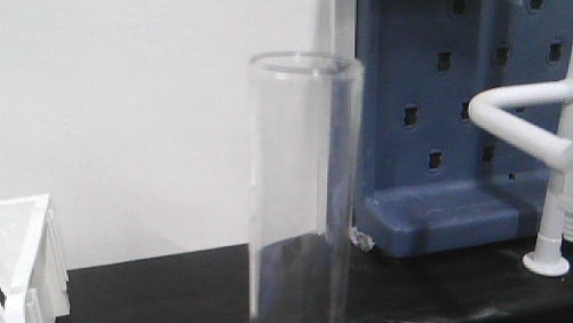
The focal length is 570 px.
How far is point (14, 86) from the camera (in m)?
0.531
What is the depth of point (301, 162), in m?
0.090
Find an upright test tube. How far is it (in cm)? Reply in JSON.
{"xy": [299, 209], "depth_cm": 9.3}
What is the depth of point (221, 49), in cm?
56.7
